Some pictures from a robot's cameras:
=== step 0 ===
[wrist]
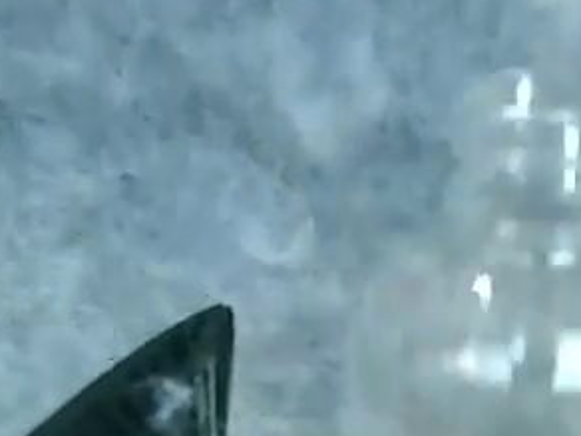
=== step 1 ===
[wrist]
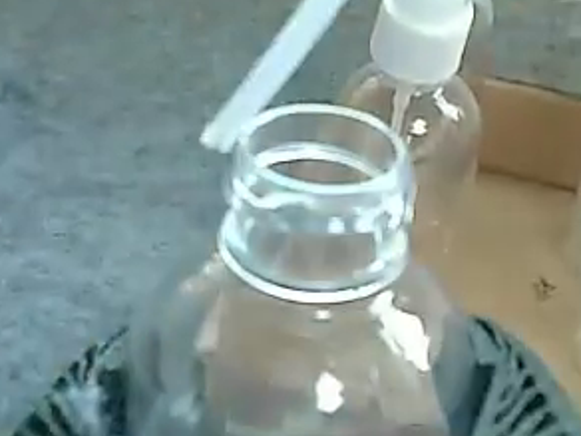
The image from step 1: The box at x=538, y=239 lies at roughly 32.5 centimeters from the camera.
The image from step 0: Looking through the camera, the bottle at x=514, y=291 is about 12.4 centimeters away.
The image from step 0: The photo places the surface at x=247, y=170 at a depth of 11.9 centimeters.
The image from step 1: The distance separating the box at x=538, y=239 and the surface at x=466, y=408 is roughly 22.7 centimeters.
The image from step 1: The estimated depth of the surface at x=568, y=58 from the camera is 41.7 centimeters.
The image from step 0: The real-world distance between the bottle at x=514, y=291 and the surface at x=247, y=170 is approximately 4.1 centimeters.
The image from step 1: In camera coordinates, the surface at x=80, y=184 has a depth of 34.5 centimeters.
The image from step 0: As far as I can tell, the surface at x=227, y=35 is 11.1 centimeters from the camera.
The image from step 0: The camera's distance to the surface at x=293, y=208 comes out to 12.1 centimeters.
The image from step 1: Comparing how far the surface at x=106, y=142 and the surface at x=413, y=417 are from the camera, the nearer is the surface at x=413, y=417.
